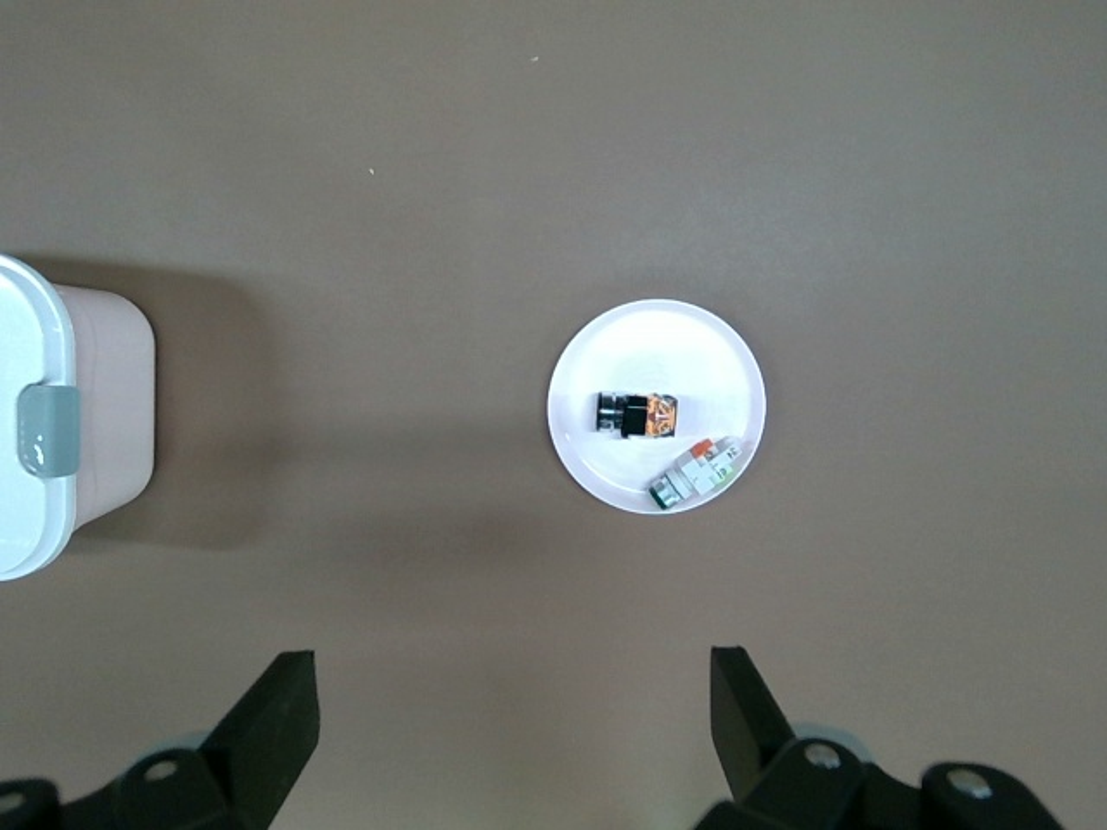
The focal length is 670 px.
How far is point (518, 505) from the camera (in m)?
0.609
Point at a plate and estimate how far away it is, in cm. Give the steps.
Location: (666, 346)
Edge pixels: (547, 407), (765, 407)
Span in the image = 765 − 547 = 218 px
Actual span ≈ 18.6 cm
Depth = focal length × actual span / span in the image = 670 × 18.6 / 218 = 57.2 cm
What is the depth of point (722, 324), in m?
0.562
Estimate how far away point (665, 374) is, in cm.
58.2
